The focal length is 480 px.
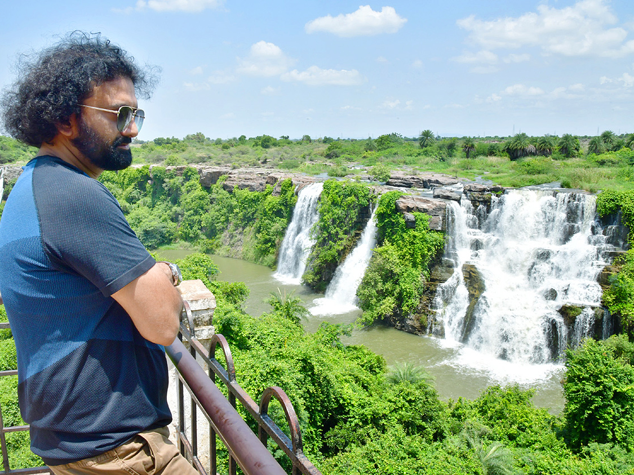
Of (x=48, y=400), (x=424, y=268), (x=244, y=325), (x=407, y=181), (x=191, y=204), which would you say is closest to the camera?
(x=48, y=400)

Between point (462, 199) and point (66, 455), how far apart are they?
17.8m

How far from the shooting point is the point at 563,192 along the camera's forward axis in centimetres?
1698

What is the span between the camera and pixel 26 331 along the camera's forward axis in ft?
4.40

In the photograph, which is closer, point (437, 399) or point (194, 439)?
point (194, 439)

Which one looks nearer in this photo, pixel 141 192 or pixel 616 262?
pixel 616 262

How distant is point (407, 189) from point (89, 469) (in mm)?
21343

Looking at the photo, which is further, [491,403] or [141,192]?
[141,192]

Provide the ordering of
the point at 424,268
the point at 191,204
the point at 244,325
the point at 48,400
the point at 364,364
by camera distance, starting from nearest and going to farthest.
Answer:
the point at 48,400 → the point at 244,325 → the point at 364,364 → the point at 424,268 → the point at 191,204

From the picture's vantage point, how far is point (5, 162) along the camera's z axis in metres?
43.0

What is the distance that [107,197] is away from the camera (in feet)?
4.49

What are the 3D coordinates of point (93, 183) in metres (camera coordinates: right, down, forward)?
(-0.62, -0.15, 1.34)

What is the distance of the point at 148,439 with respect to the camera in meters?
1.45

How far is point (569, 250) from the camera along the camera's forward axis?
50.7 ft

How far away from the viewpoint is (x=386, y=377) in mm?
10491

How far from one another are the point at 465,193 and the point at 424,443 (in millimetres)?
11705

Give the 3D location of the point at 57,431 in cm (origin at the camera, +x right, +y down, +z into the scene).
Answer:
(-74, 55, 138)

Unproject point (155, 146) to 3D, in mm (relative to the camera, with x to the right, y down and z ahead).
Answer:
(-20485, -11569, 61294)

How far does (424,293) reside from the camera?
55.0 feet

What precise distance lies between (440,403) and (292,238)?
14759mm

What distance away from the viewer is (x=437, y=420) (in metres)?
9.55

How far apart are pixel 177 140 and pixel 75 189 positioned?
2871 inches

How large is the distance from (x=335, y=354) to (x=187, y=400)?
5595 mm
